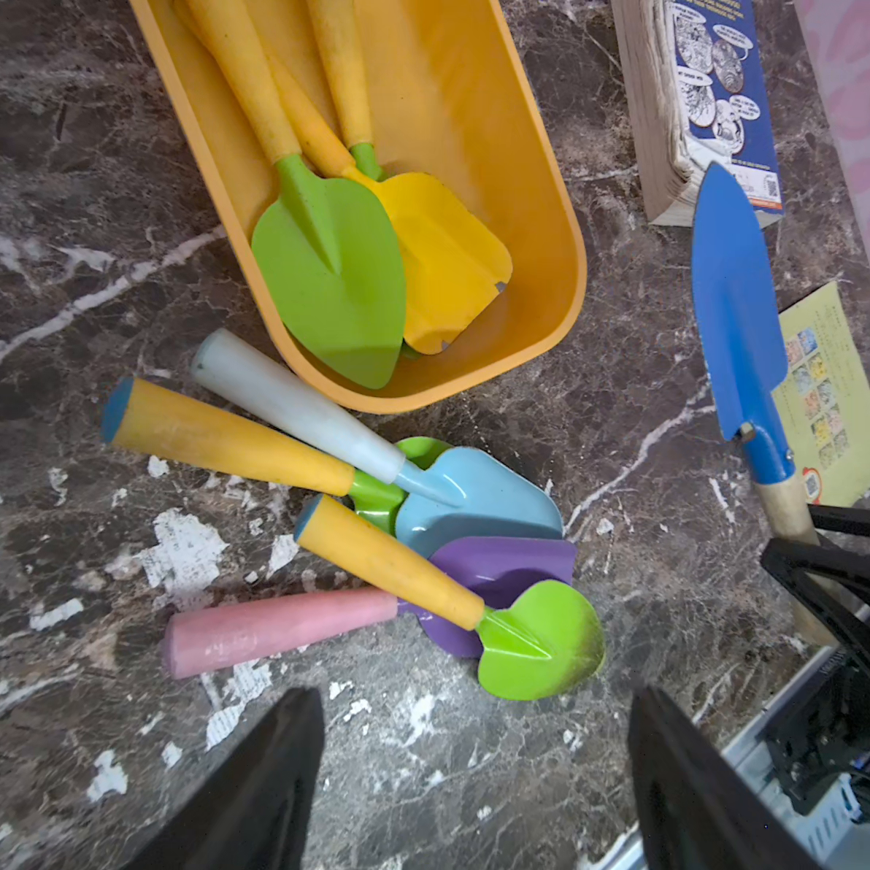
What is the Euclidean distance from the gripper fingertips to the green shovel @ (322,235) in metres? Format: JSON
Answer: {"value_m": 0.228}
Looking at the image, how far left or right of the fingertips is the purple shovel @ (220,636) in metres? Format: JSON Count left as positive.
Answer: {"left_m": 0.109}
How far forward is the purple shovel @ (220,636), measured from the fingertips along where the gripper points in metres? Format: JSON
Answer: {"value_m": 0.090}
